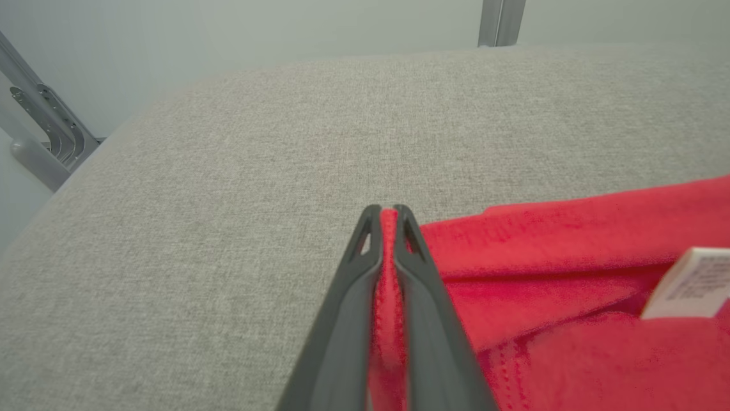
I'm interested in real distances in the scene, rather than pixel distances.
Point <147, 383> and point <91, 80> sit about 85 centimeters from each other.
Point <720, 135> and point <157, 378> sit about 31 centimeters from each other.
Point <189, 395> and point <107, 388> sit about 4 centimeters from each other.
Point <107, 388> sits 13 centimeters from the camera.
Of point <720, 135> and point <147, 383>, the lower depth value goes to point <147, 383>.
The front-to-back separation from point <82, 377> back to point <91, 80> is 56 centimeters.
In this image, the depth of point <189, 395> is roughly 12 centimeters.
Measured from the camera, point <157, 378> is 13 centimeters away.
